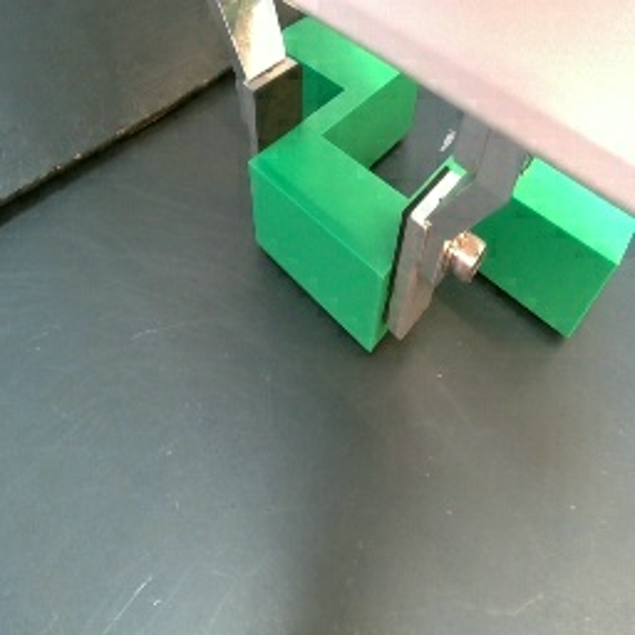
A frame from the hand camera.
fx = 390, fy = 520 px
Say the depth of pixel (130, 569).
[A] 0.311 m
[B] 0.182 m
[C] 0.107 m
[C] 0.107 m

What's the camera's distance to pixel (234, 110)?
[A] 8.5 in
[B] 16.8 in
[A] 8.5 in

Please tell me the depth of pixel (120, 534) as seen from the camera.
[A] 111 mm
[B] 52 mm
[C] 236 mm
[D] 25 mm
[A] 111 mm

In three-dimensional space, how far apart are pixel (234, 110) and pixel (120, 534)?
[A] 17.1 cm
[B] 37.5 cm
[A] 17.1 cm

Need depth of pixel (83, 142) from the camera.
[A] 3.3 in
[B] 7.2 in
[B] 7.2 in

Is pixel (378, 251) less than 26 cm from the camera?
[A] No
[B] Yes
[B] Yes

